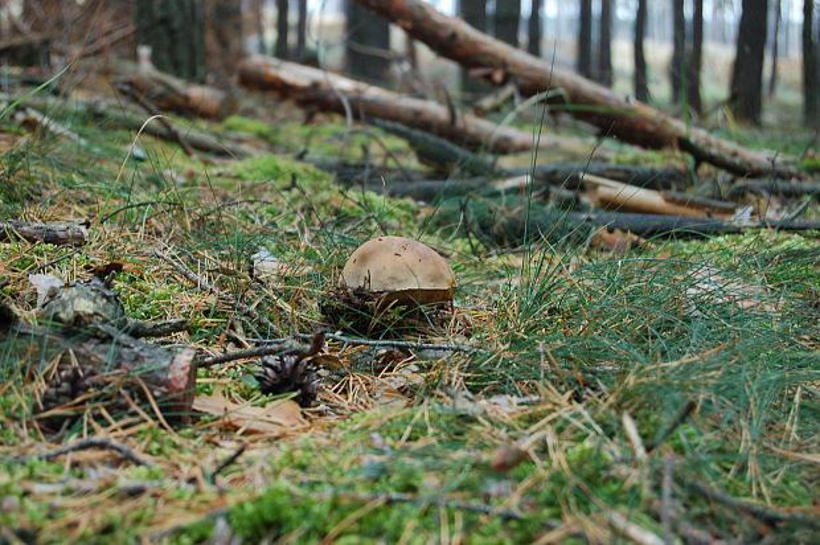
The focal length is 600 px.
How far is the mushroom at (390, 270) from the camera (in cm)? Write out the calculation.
Endpoints: (346, 261), (455, 289)
Real span ~ 36.3 cm
Span in the image = sqrt((455 - 346)**2 + (289 - 261)**2) = 113 px
Distance = focal length * real span / span in the image = 600 * 36.3 / 113 = 192.7 cm
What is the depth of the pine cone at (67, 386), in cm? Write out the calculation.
Endpoints: (75, 356), (46, 411)
Real span ~ 14.1 cm
Span in the image = sqrt((75 - 46)**2 + (411 - 356)**2) = 62 px
Distance = focal length * real span / span in the image = 600 * 14.1 / 62 = 136.5 cm
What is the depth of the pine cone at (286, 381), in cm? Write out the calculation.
Endpoints: (255, 378), (317, 378)
Real span ~ 16.6 cm
Span in the image = 317 - 255 = 62 px
Distance = focal length * real span / span in the image = 600 * 16.6 / 62 = 160.6 cm
